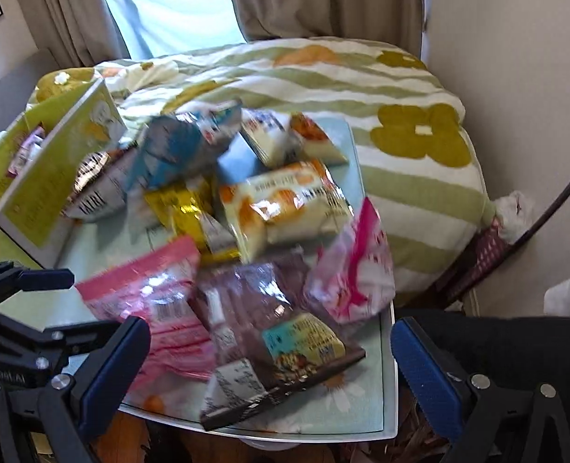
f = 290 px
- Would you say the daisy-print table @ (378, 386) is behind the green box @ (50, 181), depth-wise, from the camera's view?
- no
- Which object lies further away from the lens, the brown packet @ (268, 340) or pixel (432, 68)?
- pixel (432, 68)
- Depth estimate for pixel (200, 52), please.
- 1043 mm
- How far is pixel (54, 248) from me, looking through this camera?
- 283 mm
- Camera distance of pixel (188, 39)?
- 1307 mm
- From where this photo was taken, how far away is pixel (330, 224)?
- 252 mm
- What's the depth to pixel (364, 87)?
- 785 mm
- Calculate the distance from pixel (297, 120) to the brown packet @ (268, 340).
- 229 mm
